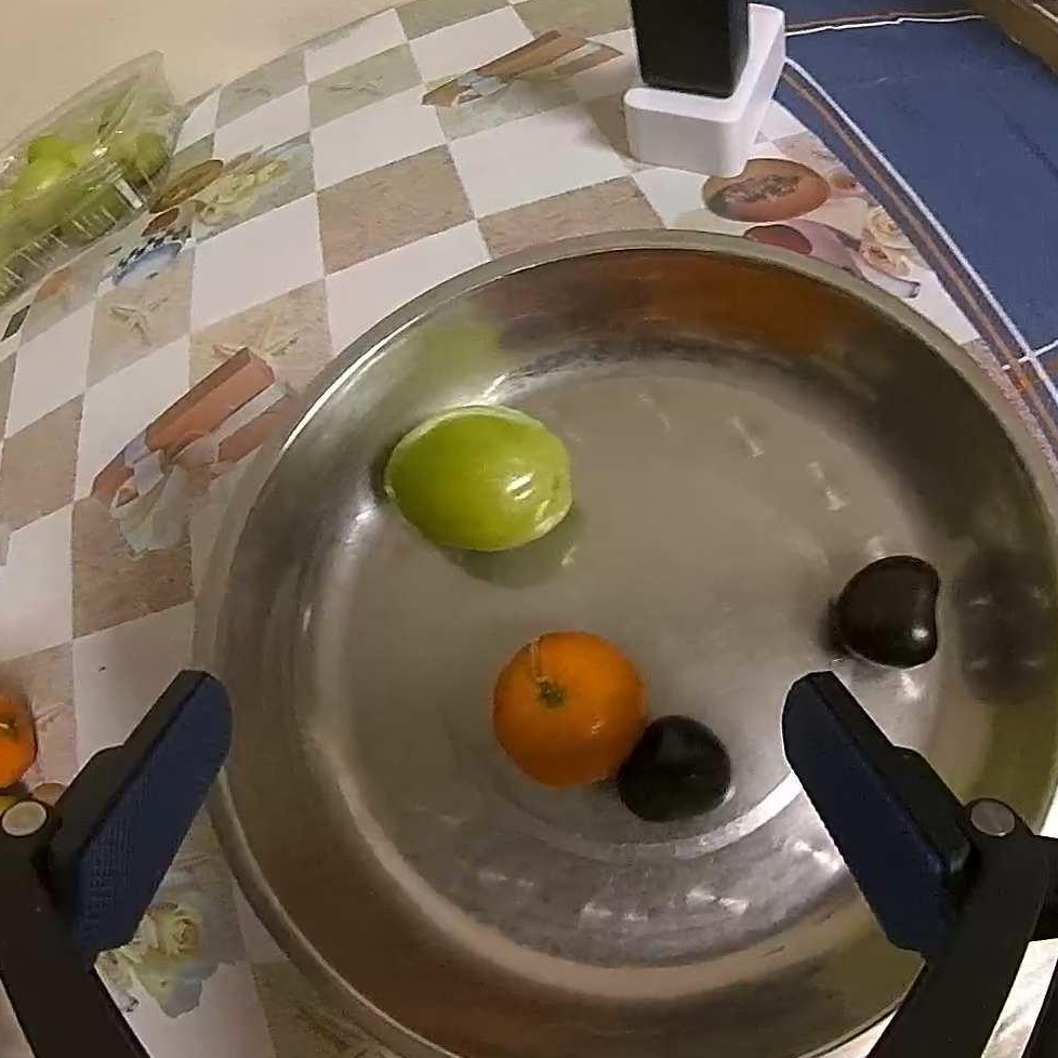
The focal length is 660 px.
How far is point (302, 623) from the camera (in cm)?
18.5
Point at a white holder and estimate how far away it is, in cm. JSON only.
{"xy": [670, 128], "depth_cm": 22.4}
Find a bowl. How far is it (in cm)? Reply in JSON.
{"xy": [761, 421], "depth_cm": 18.8}
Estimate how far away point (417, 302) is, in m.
0.195
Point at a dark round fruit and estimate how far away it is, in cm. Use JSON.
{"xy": [676, 772], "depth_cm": 13.5}
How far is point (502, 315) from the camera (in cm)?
19.8
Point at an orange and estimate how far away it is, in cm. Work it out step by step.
Location: (568, 699)
Opposite edges: (507, 663), (628, 754)
Size in the image = √((628 - 507)² + (754 - 663)²) = 151 px
Actual size ≈ 3.4 cm
Distance from the camera = focal length · actual size / size in the image = 660 · 3.4 / 151 = 14.9 cm
